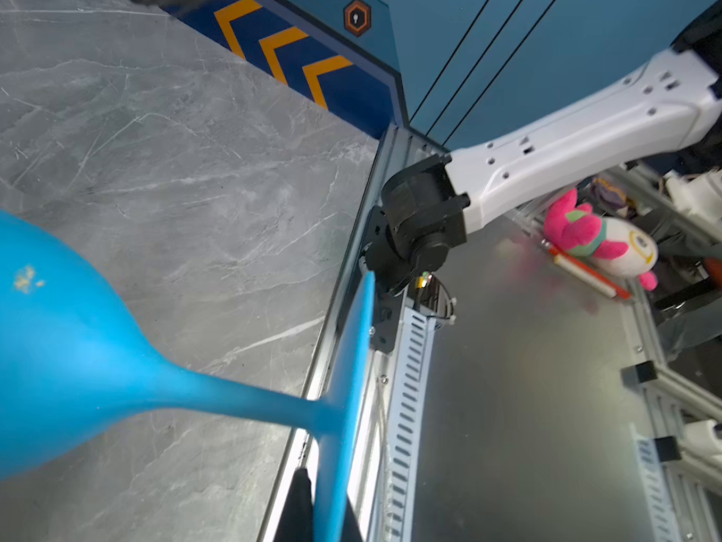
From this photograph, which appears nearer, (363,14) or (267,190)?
(267,190)

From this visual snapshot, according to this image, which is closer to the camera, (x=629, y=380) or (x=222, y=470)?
(x=222, y=470)

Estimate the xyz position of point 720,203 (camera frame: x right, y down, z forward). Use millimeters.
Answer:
(906, -158, 1045)

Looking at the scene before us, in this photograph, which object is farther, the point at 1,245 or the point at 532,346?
the point at 532,346

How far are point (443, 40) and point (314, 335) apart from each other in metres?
0.457

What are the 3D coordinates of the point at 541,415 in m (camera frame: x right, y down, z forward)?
(0.226, 0.173, 0.483)

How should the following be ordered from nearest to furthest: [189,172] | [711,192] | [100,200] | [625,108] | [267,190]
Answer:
[625,108] → [100,200] → [189,172] → [267,190] → [711,192]

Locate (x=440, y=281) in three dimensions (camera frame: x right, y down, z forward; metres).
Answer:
(0.105, 0.014, 0.514)

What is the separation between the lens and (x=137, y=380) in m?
0.086

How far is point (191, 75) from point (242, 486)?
490 mm

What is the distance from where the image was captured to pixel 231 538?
0.260 meters

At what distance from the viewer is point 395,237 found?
1.168ft

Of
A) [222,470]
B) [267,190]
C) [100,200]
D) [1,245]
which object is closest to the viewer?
[1,245]

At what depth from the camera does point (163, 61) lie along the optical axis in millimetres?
473

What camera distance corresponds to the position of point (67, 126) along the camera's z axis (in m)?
0.358

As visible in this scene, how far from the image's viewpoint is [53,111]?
359 mm

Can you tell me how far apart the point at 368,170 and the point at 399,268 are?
0.712 feet

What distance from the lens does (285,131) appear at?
52.0 cm

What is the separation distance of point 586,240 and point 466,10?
390mm

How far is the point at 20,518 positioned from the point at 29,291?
0.808ft

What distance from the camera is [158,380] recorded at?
8.8cm

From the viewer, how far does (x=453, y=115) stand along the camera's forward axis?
2.081ft

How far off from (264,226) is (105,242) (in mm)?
165
